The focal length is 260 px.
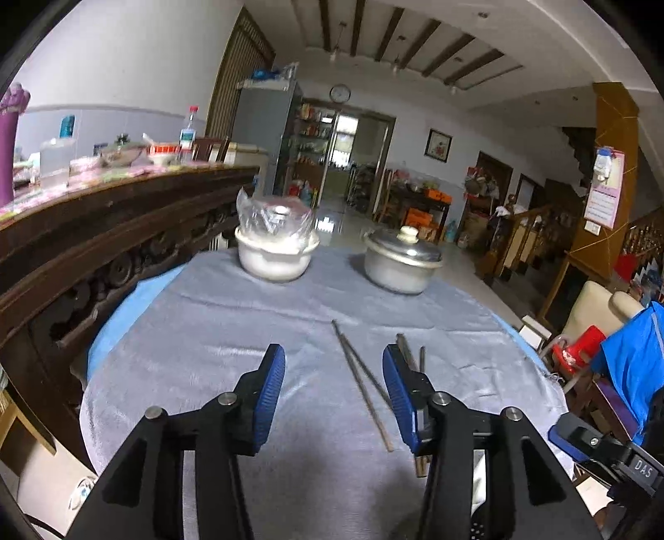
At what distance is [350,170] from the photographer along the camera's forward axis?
4.754 metres

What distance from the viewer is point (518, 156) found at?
3884mm

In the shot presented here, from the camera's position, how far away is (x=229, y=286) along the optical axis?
0.472 meters

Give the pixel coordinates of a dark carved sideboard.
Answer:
(104, 233)

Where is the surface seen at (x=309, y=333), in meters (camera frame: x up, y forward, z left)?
(-0.078, 0.409, 0.036)

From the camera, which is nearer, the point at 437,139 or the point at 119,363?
the point at 119,363

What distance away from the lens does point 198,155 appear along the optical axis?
118.3cm

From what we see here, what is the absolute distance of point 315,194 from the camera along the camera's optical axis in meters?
4.434

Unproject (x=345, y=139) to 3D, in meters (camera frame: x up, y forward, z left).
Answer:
(2.820, 4.371, -0.272)

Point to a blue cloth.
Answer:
(635, 362)

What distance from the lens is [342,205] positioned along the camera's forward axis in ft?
16.392

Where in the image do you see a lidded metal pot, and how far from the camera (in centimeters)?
(401,266), 55.7 centimeters

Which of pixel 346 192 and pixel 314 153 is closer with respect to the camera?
pixel 314 153

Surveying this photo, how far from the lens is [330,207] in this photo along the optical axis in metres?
4.711

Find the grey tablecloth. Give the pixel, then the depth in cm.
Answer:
(208,332), 34.7 cm

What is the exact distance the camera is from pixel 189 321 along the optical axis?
0.356m

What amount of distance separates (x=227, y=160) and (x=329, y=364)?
5.238ft

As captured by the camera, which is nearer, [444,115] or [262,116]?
[262,116]

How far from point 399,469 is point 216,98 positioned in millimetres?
2931

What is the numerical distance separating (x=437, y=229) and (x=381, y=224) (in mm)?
1012

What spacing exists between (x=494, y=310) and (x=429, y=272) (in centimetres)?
219.1
